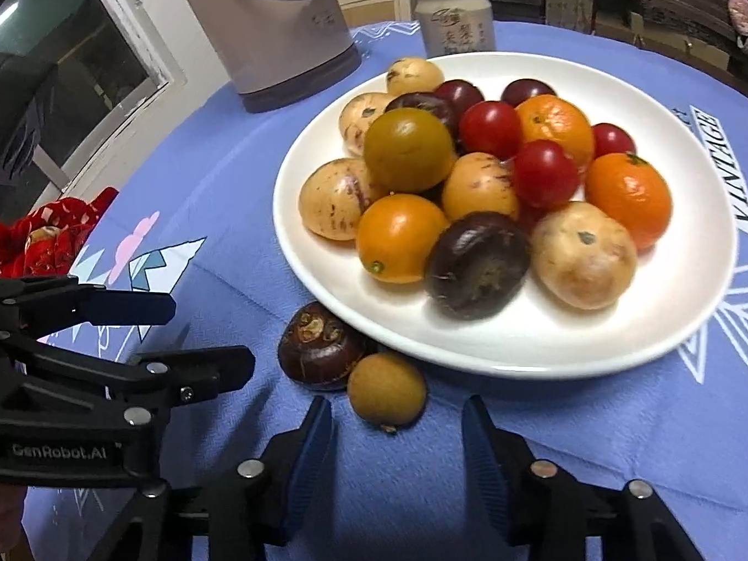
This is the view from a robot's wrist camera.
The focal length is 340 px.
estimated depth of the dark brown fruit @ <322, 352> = 12.8 cm
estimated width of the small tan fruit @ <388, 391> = 3.0 cm
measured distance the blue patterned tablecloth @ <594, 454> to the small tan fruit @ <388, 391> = 8.5 cm
